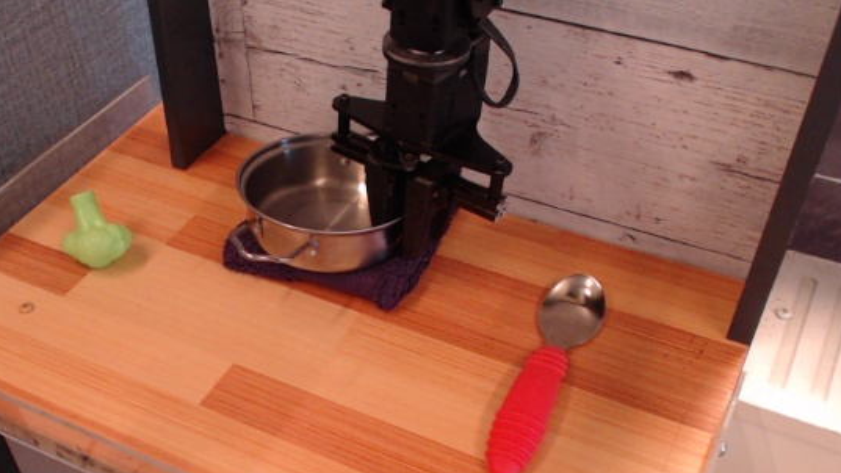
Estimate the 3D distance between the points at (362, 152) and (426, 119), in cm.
5.6
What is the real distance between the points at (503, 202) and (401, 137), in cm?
5.8
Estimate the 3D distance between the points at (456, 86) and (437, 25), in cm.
3.7
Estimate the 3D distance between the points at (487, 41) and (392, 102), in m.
0.053
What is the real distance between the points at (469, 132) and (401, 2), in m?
0.076
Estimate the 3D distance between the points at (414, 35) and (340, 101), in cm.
7.2
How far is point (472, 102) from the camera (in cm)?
46.2
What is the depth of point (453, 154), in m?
0.448
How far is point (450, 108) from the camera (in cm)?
44.7
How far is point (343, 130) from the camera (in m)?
0.491
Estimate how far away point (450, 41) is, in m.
0.418
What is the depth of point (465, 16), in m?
0.417
